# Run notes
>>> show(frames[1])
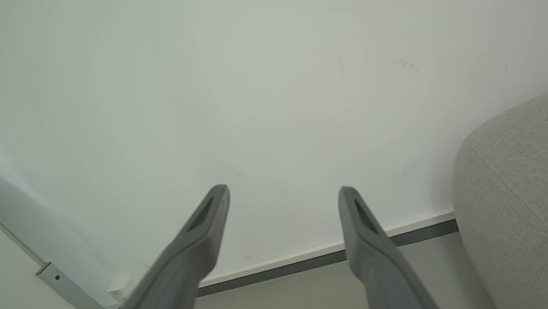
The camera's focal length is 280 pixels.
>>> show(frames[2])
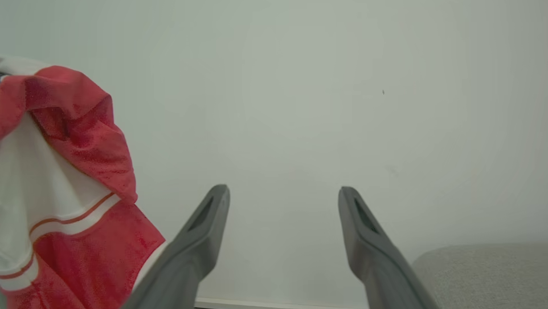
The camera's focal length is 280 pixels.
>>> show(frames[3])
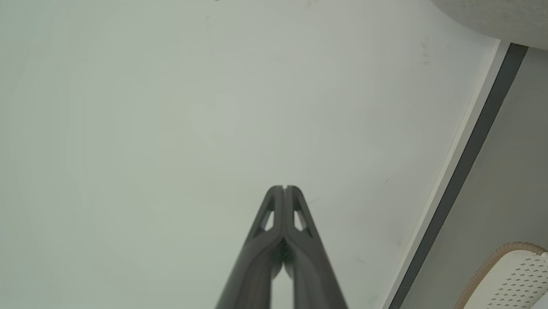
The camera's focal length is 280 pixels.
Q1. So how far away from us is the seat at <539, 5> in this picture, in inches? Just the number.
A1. 8

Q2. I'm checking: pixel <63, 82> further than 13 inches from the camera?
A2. Yep.

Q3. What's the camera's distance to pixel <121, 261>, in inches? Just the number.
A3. 30

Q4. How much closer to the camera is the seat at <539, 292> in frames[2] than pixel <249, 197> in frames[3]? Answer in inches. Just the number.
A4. 15

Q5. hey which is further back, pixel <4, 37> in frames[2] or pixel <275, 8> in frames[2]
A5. pixel <4, 37> in frames[2]

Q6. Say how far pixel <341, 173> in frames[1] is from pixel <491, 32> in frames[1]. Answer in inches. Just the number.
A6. 15

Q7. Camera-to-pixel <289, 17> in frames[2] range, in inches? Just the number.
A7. 22

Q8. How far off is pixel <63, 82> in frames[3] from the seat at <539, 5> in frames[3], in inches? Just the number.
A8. 28

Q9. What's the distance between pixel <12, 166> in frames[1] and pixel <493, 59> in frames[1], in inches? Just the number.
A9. 47

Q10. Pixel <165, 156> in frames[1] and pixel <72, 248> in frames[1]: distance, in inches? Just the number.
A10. 22

